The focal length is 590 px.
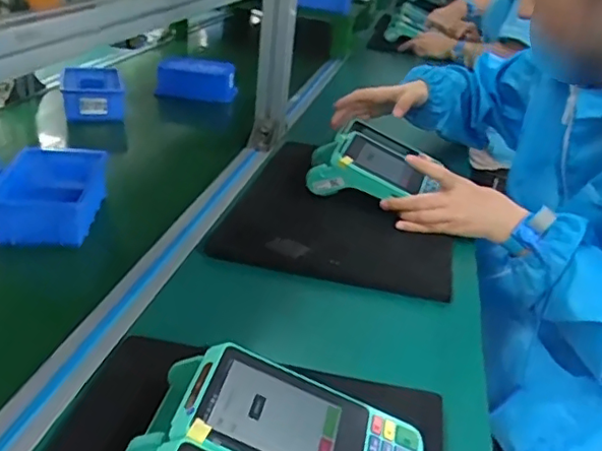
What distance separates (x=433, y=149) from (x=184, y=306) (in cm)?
51.4

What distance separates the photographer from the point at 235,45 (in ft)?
5.895

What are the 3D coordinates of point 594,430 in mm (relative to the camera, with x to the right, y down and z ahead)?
(394, 275, 794)

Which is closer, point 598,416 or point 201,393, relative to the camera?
point 201,393

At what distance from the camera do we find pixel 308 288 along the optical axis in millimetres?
598

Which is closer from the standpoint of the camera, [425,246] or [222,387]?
[222,387]

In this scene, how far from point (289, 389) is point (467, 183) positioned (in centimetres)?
38.3

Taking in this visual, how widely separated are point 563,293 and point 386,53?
1072mm

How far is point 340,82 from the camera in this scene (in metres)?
1.525

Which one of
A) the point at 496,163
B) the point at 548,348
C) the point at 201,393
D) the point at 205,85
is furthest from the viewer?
the point at 496,163

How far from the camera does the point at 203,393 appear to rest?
34.7 centimetres

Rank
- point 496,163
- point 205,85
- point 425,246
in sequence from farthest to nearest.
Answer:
point 496,163 → point 205,85 → point 425,246

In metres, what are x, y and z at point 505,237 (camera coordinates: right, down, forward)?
(0.233, 0.013, 0.672)

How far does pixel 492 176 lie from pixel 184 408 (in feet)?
4.554

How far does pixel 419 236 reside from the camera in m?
0.677

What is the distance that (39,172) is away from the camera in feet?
2.194

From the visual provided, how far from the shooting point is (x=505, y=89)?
0.908m

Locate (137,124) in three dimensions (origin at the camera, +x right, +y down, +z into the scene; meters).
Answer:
(-0.355, -0.220, 1.289)

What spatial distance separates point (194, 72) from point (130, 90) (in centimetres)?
37.3

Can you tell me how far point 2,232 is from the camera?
0.576m

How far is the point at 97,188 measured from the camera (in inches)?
26.57

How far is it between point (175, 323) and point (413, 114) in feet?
1.582

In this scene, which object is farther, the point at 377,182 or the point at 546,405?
the point at 546,405
